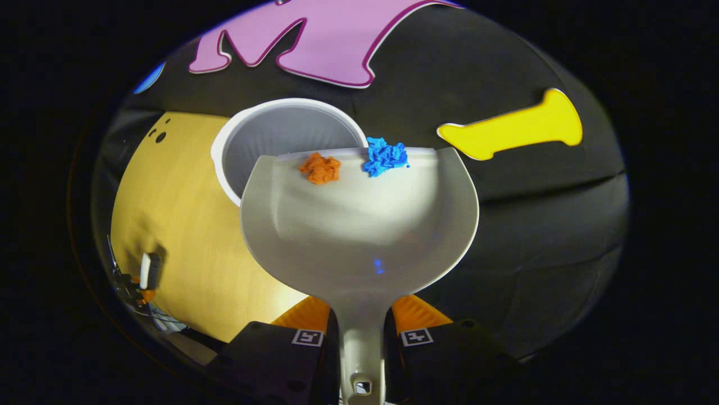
proximity winner the spot at (413, 277) vs the spot at (228, 254) = the spot at (413, 277)
depth to the spot at (251, 99) = 27 cm
the spot at (288, 247) camera depth = 15 cm
the spot at (451, 84)/the spot at (495, 201) farther from lens = the spot at (495, 201)
depth of the spot at (337, 136) = 32 cm
the spot at (228, 254) distance from the spot at (251, 99) = 42 cm
